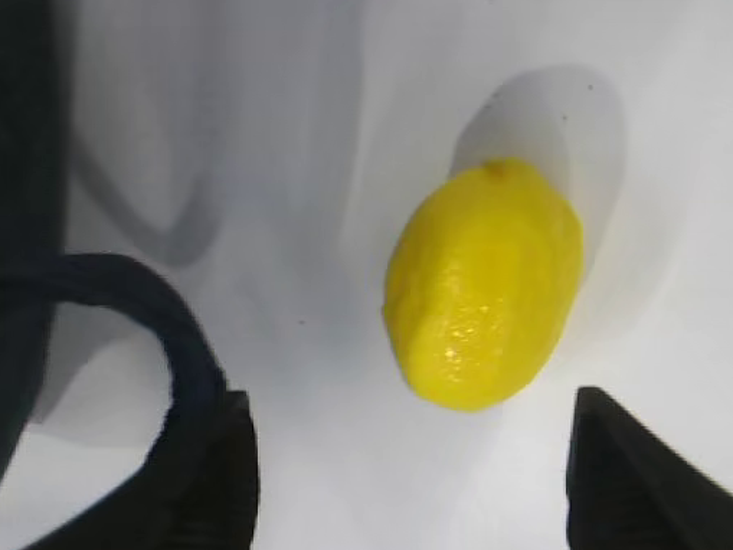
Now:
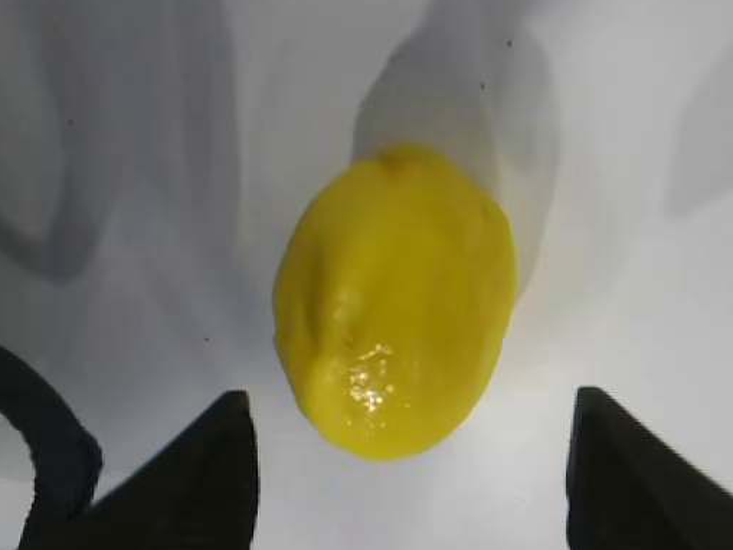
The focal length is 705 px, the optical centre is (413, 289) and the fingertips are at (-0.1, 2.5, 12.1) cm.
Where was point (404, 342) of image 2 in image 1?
[498, 306]
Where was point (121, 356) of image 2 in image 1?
[224, 335]
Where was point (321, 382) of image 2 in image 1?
[424, 338]
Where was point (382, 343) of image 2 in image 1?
[481, 306]
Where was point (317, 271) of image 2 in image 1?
[435, 248]
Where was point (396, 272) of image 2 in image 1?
[496, 252]
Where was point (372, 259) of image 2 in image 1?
[478, 241]
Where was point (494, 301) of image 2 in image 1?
[566, 283]
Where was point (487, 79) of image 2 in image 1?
[569, 113]
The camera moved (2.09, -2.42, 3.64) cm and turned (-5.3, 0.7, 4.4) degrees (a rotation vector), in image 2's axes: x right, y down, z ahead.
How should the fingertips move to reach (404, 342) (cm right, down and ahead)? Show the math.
Match in image 1: (498, 306)
Lens distortion: small
Corrected for the turn = (498, 306) rotated by (5.3, -0.7, -4.4) degrees = (488, 235)
Parallax in y = 235 - 342 = -107 px
Pixels from centre = 235 - 289 = -54 px
Depth = (focal length · move down - pixels from centre · move ahead) / parallax = (705 · (-2.42) - (-54) · 3.64) / (-107) = (-1706.1 - (-196.56)) / (-107) = -1509.54 / (-107) = 14.1 cm
Right of the camera = (x - centre x) · depth / focal length = (404 - 413) · 14.1 / 705 = -0.2 cm
Down from the camera = (y - centre y) · depth / focal length = (342 - 289) · 14.1 / 705 = 1.1 cm
From the fingertips = (right, down, depth) - fingertips = (-0.2, 1.1, 14.1) - (-0.1, 2.5, 12.1) = (-0.1, -1.4, 2.0) cm
Between the fingers? no
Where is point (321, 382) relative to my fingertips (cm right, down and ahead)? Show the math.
Match in image 1: (424, 338)
Lens distortion: small
Corrected for the turn = (424, 338) rotated by (5.3, -0.7, -4.4) degrees = (417, 272)
Parallax in y = 272 - 382 = -110 px
Pixels from centre = 272 - 289 = -17 px
Depth = (focal length · move down - pixels from centre · move ahead) / parallax = (705 · (-2.42) - (-17) · 3.64) / (-110) = (-1706.1 - (-61.88)) / (-110) = -1644.22 / (-110) = 14.9 cm
Right of the camera = (x - centre x) · depth / focal length = (321 - 413) · 14.9 / 705 = -1.9 cm
Down from the camera = (y - centre y) · depth / focal length = (382 - 289) · 14.9 / 705 = 2.0 cm
From the fingertips = (right, down, depth) - fingertips = (-1.9, 2.0, 14.9) - (-0.1, 2.5, 12.1) = (-1.8, -0.5, 2.8) cm
Between the fingers? no
